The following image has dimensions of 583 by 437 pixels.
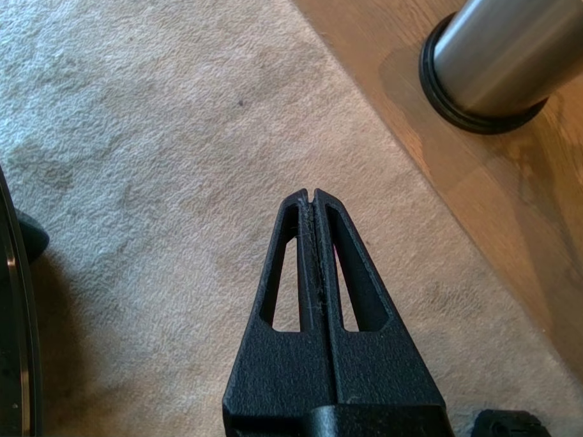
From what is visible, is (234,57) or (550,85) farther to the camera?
(234,57)

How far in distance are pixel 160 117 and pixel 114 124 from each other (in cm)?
7.9

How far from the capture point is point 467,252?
68.9 centimetres

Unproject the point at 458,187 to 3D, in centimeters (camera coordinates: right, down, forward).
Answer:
(28.0, -5.1, 71.2)

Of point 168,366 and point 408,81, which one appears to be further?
point 408,81

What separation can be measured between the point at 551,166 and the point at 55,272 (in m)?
0.845

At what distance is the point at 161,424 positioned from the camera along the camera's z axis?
0.617 m

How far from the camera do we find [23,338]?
0.215 m

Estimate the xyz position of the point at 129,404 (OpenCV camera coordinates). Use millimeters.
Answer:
(-248, 286, 620)

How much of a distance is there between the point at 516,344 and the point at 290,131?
0.502 meters

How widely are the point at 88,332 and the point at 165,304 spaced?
0.128 m

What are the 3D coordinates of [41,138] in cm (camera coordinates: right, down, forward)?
(-42.2, -13.6, 68.7)

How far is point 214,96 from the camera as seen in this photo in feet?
2.340

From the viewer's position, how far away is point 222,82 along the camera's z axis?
71.8cm

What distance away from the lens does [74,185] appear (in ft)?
2.214

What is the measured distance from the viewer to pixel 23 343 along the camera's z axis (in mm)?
215

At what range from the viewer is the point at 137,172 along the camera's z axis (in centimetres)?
68.3

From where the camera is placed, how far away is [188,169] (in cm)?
68.8

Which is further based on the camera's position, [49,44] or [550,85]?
[49,44]

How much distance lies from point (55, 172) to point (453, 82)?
0.672 metres

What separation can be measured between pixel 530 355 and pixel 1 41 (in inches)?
40.79
